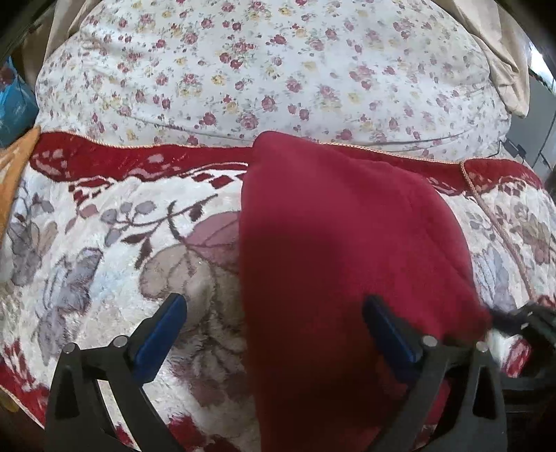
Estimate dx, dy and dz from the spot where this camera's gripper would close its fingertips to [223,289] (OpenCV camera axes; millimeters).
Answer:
(-39, 9, 28)

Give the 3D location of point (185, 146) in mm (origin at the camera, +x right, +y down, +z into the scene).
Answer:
(-169, -164, 357)

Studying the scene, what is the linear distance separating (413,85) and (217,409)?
0.640 m

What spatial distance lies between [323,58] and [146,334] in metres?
0.469

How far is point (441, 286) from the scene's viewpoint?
0.351ft

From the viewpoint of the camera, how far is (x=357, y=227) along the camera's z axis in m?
0.134

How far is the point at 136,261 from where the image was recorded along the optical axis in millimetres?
168

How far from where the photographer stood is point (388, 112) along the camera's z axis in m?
0.347

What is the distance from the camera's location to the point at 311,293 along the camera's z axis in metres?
0.106

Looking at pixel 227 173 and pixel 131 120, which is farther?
pixel 131 120

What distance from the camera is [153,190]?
24.2cm

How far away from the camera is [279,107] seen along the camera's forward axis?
1.115ft

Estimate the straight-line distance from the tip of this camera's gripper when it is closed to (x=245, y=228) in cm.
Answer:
4.2

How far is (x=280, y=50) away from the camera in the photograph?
0.962 feet

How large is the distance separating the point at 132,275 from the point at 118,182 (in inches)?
8.01

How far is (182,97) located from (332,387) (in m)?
0.449

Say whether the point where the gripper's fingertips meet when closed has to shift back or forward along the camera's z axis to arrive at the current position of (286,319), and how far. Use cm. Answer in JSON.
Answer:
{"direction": "back", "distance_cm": 3.0}

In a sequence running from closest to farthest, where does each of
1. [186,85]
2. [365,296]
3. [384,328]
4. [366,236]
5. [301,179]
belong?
[384,328] → [365,296] → [366,236] → [301,179] → [186,85]

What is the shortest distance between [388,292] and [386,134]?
388 millimetres

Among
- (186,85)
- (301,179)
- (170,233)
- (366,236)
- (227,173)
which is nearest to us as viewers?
(366,236)

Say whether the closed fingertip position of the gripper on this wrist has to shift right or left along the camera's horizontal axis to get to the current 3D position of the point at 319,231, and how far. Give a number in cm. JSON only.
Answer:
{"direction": "right", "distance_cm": 2.7}

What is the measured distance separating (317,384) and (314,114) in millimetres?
397

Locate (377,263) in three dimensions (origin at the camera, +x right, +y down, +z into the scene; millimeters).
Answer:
(63, 18, 120)

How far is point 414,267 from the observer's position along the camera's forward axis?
118 millimetres

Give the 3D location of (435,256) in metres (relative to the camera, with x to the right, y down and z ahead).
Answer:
(0.117, 0.017, 0.123)

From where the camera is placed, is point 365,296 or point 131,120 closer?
point 365,296
